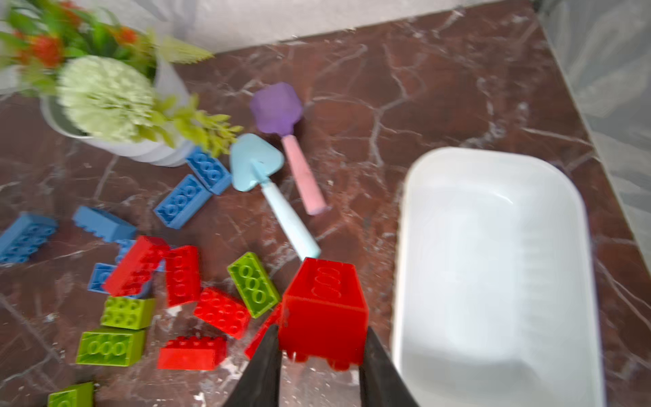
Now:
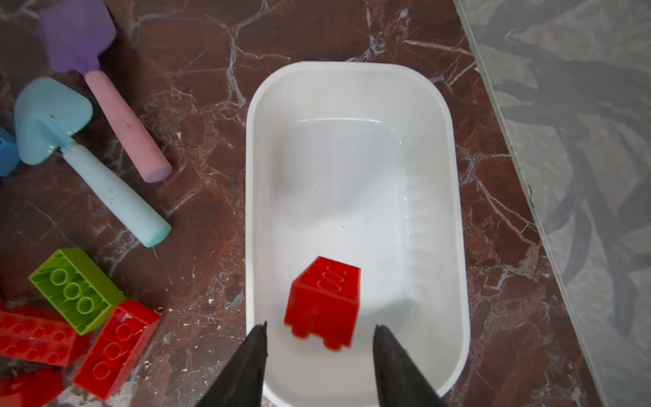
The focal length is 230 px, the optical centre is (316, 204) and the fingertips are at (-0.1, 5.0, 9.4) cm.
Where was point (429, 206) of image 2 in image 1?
[552, 279]
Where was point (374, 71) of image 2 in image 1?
[511, 160]
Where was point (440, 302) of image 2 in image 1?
[561, 375]
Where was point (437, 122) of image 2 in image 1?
[569, 208]
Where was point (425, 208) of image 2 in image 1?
[546, 279]
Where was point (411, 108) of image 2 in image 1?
[538, 190]
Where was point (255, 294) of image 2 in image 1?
[404, 323]
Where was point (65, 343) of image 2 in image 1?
[241, 321]
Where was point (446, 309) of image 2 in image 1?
[567, 384]
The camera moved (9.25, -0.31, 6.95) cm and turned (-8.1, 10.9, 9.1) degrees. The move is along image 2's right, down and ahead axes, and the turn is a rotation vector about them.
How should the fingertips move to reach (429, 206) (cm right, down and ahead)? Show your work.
In image 1: (552, 279)
Lens distortion: small
With the camera's turn undone = (552, 279) rotated by (8.1, -10.9, -9.1) degrees = (477, 208)
Shift in x = 477 − 429 = 48 px
Pixels from centre = 477 − 316 = 161 px
Depth = (focal length × move right − pixels from centre × move ahead) ÷ shift = (230 × 9.25 − 161 × 6.95) ÷ 48 = (2127.5 − 1118.95) ÷ 48 = 1008.55 ÷ 48 = 21.0 cm
Right of the camera = (x − centre x) × depth ÷ focal length = (429 − 316) × 21.0 ÷ 230 = 10.3 cm
Down from the camera = (y − centre y) × depth ÷ focal length = (206 − 204) × 21.0 ÷ 230 = 0.2 cm
Offset = (right, down, depth) − fingertips = (10.3, 0.2, 21.0) − (-0.1, 5.0, 9.4) = (10.4, -4.8, 11.6) cm
Between the fingers? no
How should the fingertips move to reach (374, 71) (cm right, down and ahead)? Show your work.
In image 1: (511, 160)
Lens distortion: small
With the camera's turn undone = (511, 160) rotated by (8.1, -10.9, -9.1) degrees = (441, 108)
Shift in x = 441 − 374 = 67 px
Pixels from centre = 441 − 316 = 125 px
Depth = (focal length × move right − pixels from centre × move ahead) ÷ shift = (230 × 9.25 − 125 × 6.95) ÷ 67 = (2127.5 − 868.75) ÷ 67 = 1258.75 ÷ 67 = 18.8 cm
Right of the camera ≈ 4.8 cm
Down from the camera ≈ -10.3 cm
Offset = (right, down, depth) − fingertips = (4.8, -10.3, 18.8) − (-0.1, 5.0, 9.4) = (4.9, -15.3, 9.4) cm
Between the fingers? no
